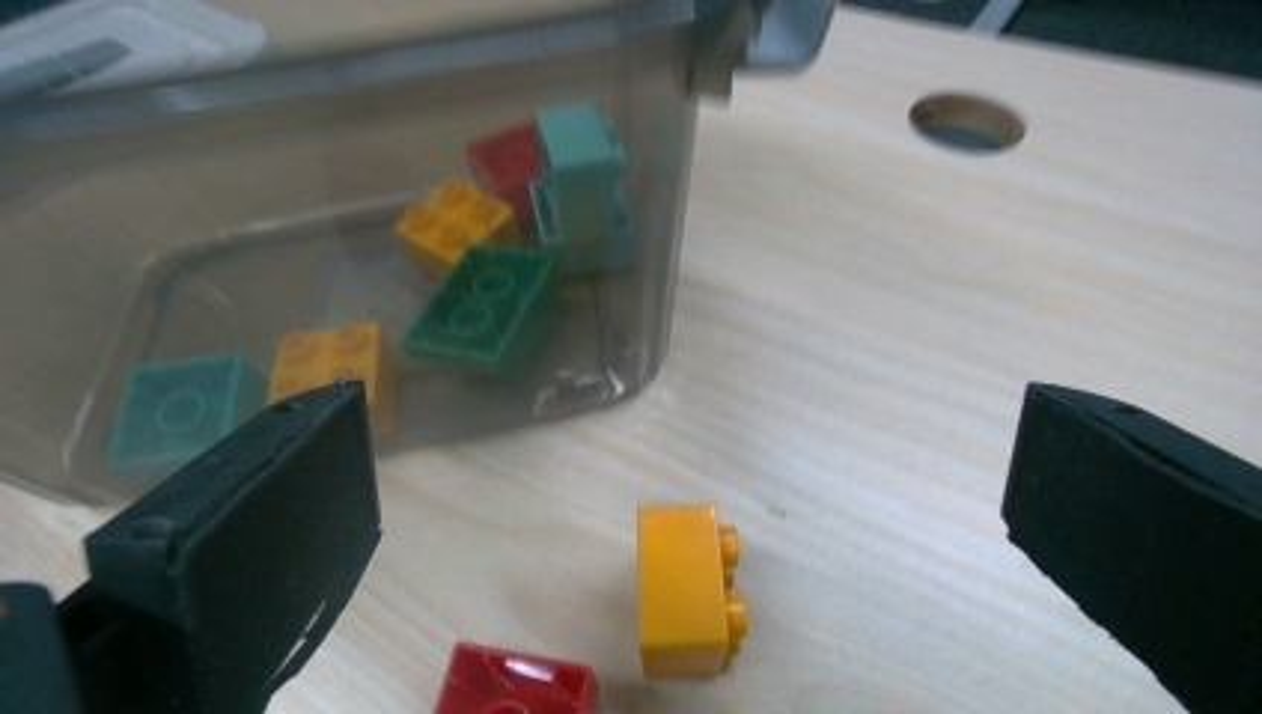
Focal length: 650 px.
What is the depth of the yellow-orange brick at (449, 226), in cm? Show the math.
True span ≈ 2.2 cm
Endpoints: (406, 246), (504, 203)
Span in the image = √((504 − 406)² + (246 − 203)²) = 107 px
Depth = focal length × true span ÷ span in the image = 650 × 2.2 ÷ 107 = 13.4 cm
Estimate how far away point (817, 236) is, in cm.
25.2
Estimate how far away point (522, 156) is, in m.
0.118
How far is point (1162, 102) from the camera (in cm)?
29.4
